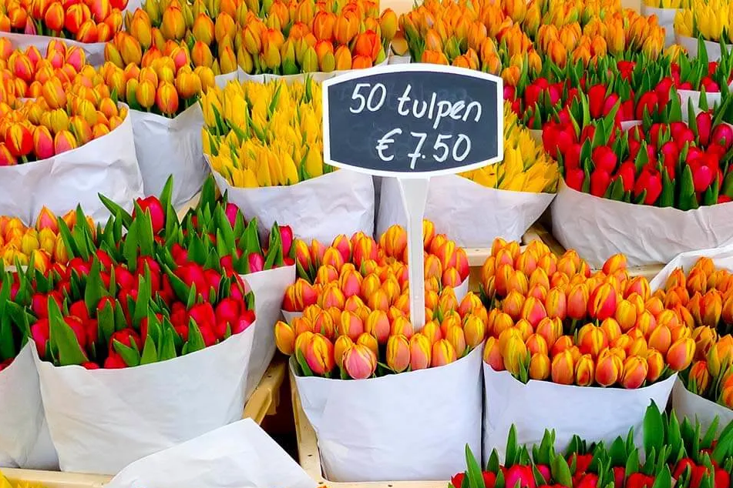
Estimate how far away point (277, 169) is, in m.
1.55
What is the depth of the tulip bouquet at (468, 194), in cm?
161.5
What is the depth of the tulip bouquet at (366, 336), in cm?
124.3
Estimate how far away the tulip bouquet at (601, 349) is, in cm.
120.8
